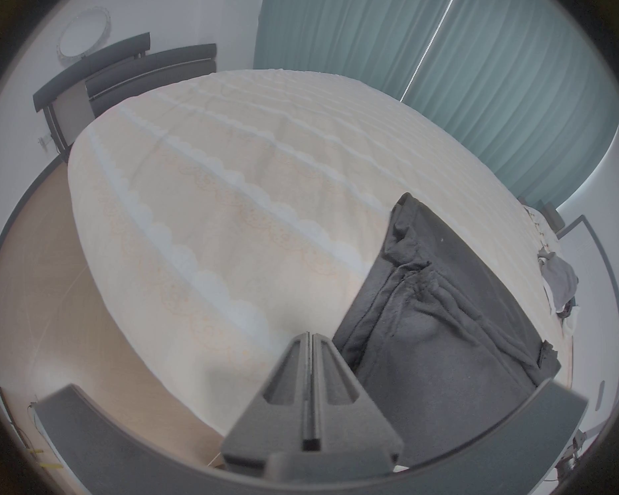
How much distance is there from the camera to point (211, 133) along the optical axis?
0.166 m

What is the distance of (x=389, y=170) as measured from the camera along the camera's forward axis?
0.212 m

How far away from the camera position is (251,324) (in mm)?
88

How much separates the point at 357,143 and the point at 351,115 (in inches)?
5.63

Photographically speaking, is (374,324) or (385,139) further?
(385,139)

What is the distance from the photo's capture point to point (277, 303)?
0.319ft

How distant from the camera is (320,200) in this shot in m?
0.148

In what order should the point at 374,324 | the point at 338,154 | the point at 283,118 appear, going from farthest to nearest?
the point at 283,118
the point at 338,154
the point at 374,324

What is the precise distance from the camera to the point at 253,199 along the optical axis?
0.131 meters

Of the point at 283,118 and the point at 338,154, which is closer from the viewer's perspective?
the point at 338,154

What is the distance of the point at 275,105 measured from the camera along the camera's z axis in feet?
0.796

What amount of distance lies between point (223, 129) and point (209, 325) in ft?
0.704

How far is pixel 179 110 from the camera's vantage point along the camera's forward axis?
0.184 metres

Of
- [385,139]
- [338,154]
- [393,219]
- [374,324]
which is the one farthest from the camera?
[385,139]

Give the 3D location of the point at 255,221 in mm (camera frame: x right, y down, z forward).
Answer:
(-39, -19, 121)

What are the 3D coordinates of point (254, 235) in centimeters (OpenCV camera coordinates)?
(-3.8, -0.8, 11.6)

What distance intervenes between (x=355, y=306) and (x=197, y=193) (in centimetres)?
14.6

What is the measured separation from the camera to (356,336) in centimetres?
9.3

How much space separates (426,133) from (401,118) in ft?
0.352

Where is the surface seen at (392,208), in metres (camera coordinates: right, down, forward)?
(0.087, -0.041, 0.169)

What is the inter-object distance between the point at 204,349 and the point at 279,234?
86 millimetres

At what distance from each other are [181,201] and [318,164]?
5.41 inches

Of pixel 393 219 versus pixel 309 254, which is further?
pixel 393 219
